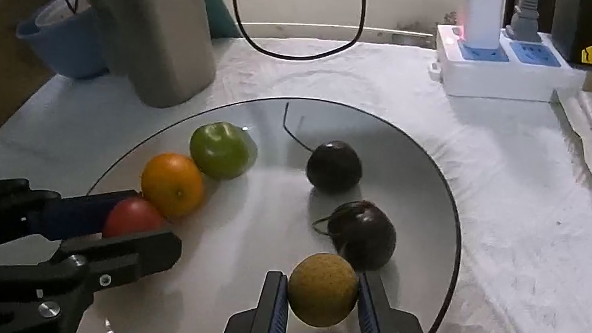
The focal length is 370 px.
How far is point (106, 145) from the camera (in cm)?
24.6
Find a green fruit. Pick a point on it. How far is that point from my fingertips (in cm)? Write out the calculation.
Where the fingertips would meet: at (323, 286), depth ≈ 12.9 cm
Green fruit: at (218, 146), depth ≈ 17.7 cm
Forward = object depth - fingertip depth = 17.7 - 12.9 = 4.8 cm
Right of the fingertips ≈ -5.2 cm
Down from the fingertips ≈ -5.5 cm
Straight-line distance = sqrt(forward^2 + right^2 + down^2) = sqrt(4.8^2 + (-5.2)^2 + (-5.5)^2) = 9.0 cm
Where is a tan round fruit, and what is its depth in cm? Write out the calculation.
Location: (321, 289)
Opposite edges: (322, 253), (322, 327)
Apparent span = 327 - 253 = 74 px
Physical span ≈ 2.4 cm
Depth = focal length * physical span / apparent span = 370 * 2.4 / 74 = 12.0 cm
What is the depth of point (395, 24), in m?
1.683
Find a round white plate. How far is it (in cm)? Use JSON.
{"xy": [252, 227], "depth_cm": 17.3}
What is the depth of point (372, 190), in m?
0.173
